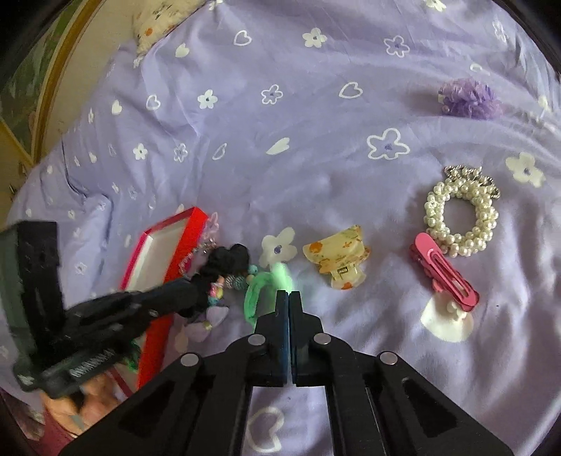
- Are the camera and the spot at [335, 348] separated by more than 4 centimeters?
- Yep.
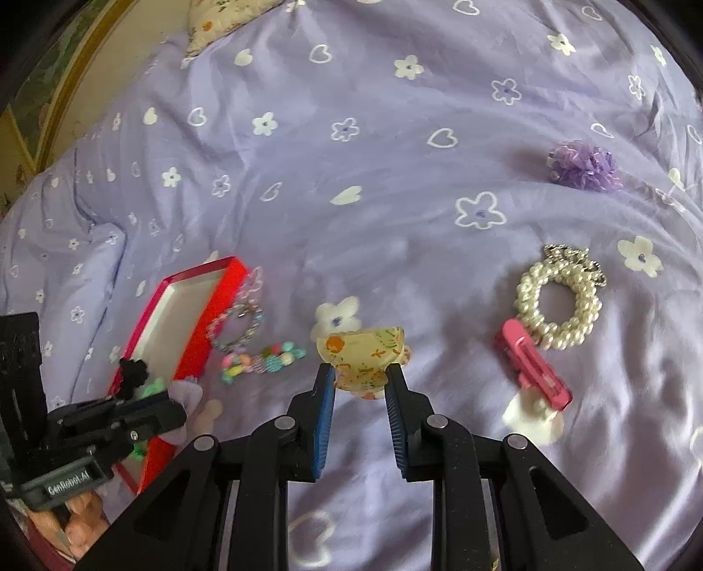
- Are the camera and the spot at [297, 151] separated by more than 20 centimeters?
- Yep.
